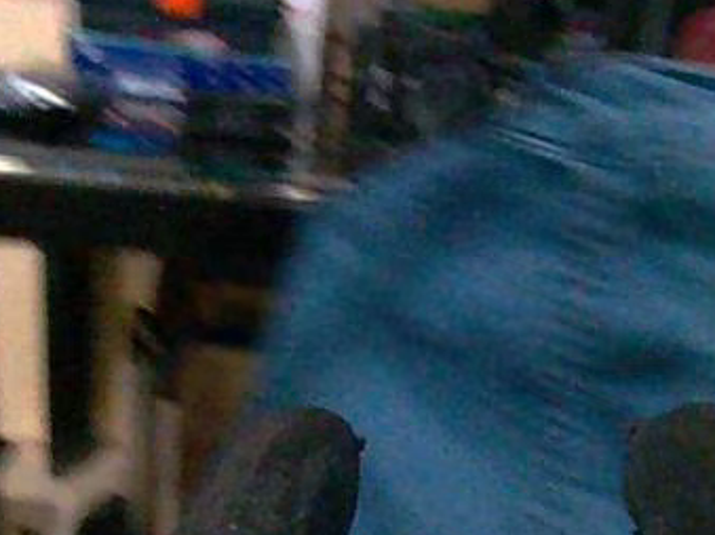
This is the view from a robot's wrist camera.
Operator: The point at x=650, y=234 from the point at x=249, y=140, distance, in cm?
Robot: The distance of the point at x=650, y=234 from the point at x=249, y=140 is about 67.8 centimetres.
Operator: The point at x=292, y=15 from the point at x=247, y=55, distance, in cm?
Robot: The distance of the point at x=292, y=15 from the point at x=247, y=55 is about 15.5 centimetres.
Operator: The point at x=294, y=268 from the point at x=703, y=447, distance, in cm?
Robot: The distance of the point at x=294, y=268 from the point at x=703, y=447 is about 34.8 centimetres.
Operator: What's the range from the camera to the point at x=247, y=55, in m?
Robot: Looking through the camera, the point at x=247, y=55 is about 1.144 metres away.
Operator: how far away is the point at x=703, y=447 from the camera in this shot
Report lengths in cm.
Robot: The camera is separated from the point at x=703, y=447 by 8.2 centimetres.
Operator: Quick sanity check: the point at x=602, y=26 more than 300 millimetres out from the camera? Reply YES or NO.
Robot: YES.
